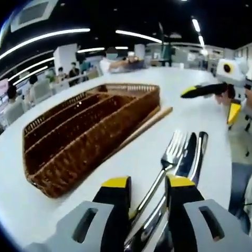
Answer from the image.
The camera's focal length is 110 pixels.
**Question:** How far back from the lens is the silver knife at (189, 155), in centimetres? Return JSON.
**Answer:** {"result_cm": 14.2}

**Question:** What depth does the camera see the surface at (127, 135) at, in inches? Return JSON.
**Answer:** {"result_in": 8.2}

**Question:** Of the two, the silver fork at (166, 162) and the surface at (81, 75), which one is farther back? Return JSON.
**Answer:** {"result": "surface at (81, 75)"}

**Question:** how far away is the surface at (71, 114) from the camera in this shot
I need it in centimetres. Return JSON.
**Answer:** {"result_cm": 27.6}

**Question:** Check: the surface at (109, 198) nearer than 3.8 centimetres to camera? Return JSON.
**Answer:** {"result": false}

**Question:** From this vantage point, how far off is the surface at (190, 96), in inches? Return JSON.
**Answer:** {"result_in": 9.1}

